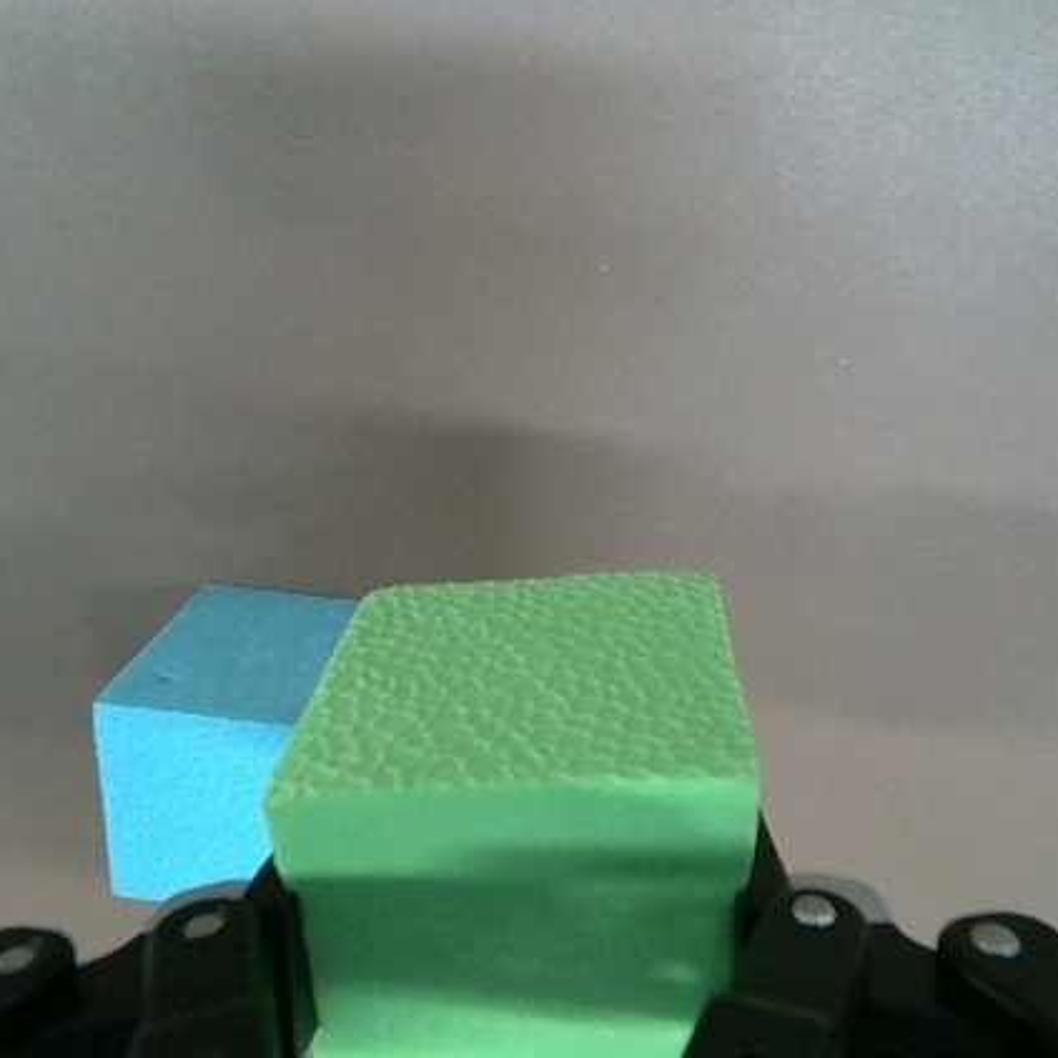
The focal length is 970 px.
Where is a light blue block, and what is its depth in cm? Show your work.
Position in the image: (196, 720)
Endpoints: (139, 899), (248, 589)
Size in the image = √((248 - 139)² + (899 - 589)²) = 329 px
Actual size ≈ 8.3 cm
Depth = focal length × actual size / size in the image = 970 × 8.3 / 329 = 24.5 cm
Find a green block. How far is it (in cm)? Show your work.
Position in the image: (512, 796)
Endpoints: (267, 814), (755, 814)
Size in the image = 755 - 267 = 488 px
Actual size ≈ 5.7 cm
Depth = focal length × actual size / size in the image = 970 × 5.7 / 488 = 11.3 cm
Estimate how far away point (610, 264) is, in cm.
24.2
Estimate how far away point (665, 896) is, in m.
0.115
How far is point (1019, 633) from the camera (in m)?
0.272
